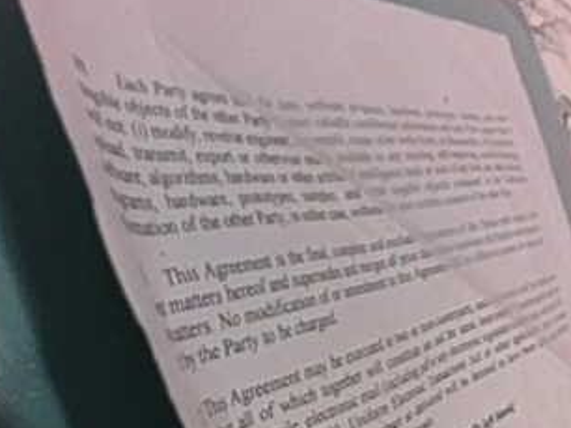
The surface at (x=413, y=230) to the surface at (x=36, y=159), how far? A rough figure will do.
Answer:
It's about 9 cm.
I'd like the distance from the camera to the surface at (x=446, y=337). A rough figure will do.
Answer:
Roughly 15 cm.
Report the point-to-point distance between the surface at (x=260, y=172) and the surface at (x=502, y=107). A rough figure will do.
Answer:
12 cm
Which one is closer up, the surface at (x=36, y=159) or the surface at (x=413, y=230)?
Answer:
Pretty sure it's the surface at (x=36, y=159).
